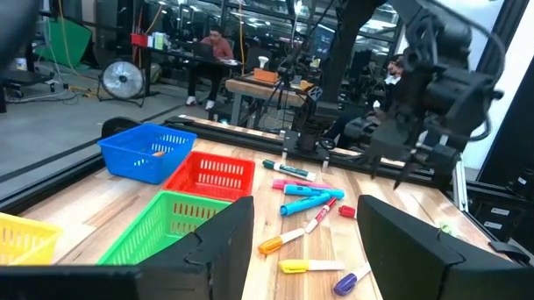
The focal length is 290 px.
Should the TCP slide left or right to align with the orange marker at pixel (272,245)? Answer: Left
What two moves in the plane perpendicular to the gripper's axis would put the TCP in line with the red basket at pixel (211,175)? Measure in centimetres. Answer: Left by 13.8 centimetres, down by 14.4 centimetres
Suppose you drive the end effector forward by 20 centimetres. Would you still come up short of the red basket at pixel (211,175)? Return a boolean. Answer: True
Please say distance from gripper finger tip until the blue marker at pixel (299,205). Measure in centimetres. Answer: 37.7 centimetres
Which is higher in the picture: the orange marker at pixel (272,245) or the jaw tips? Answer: The jaw tips
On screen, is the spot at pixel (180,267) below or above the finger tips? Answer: Below
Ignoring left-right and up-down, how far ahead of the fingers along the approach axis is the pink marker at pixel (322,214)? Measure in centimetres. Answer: 32.8 centimetres
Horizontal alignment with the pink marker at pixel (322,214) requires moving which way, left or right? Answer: Right
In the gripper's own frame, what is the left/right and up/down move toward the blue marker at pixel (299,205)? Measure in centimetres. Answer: Right by 1.7 centimetres, down by 18.0 centimetres
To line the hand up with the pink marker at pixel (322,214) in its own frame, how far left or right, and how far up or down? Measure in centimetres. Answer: Right by 5.6 centimetres, down by 19.6 centimetres
